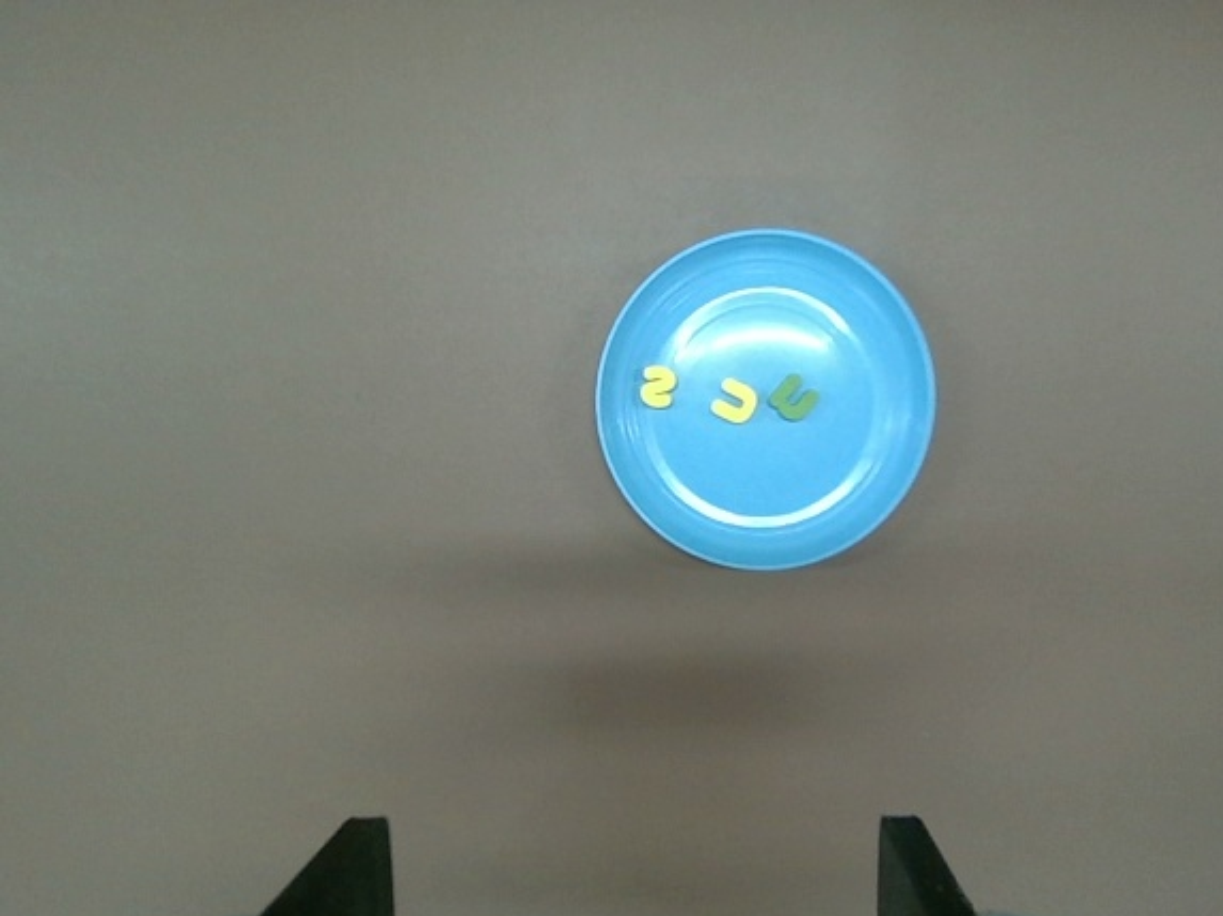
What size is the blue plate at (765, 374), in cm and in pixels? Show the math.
Physical size ~ 19.7 cm
Edges: (765, 231), (765, 569)
Size in pixels = 569 - 231 = 338 px
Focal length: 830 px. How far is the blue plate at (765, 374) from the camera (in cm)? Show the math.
Depth = focal length * physical size / size in pixels = 830 * 19.7 / 338 = 48.4 cm
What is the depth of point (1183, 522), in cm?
51.7
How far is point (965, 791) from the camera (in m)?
0.544
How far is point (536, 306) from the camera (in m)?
0.496
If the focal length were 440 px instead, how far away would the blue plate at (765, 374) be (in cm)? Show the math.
Depth = focal length * physical size / size in pixels = 440 * 19.7 / 338 = 25.6 cm
